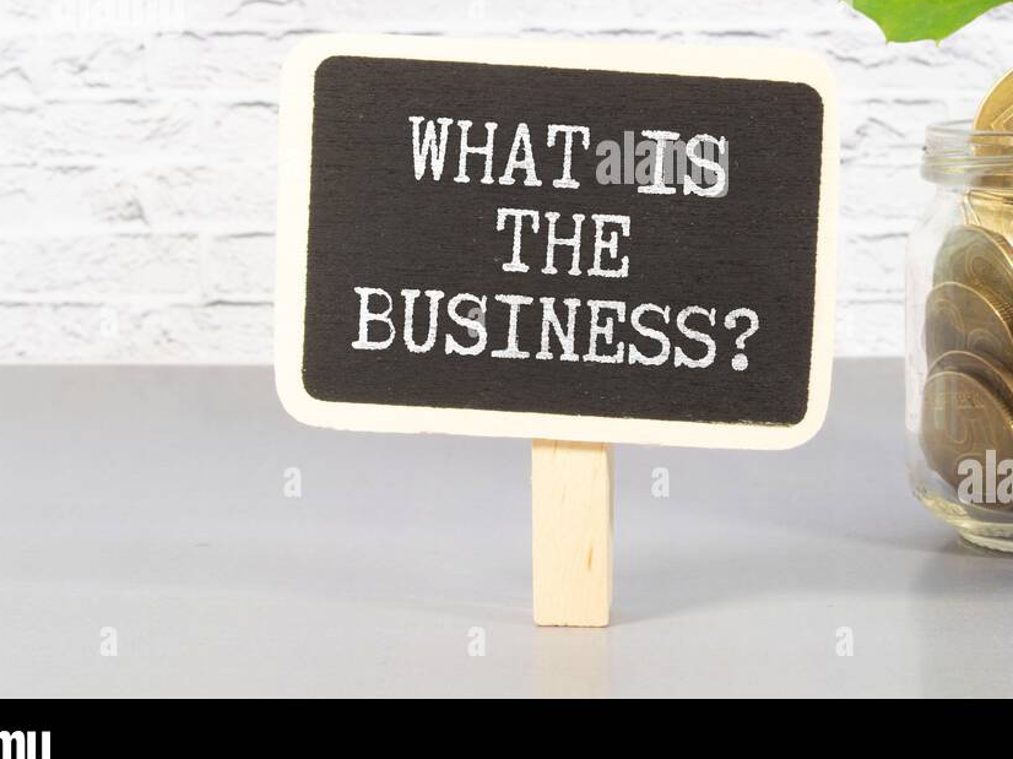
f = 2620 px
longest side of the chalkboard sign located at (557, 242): 8.6 centimeters
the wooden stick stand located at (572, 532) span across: 1.2 centimeters
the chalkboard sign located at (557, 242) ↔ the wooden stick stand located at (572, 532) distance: 4.5 centimeters
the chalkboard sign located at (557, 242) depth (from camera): 40.8 centimeters
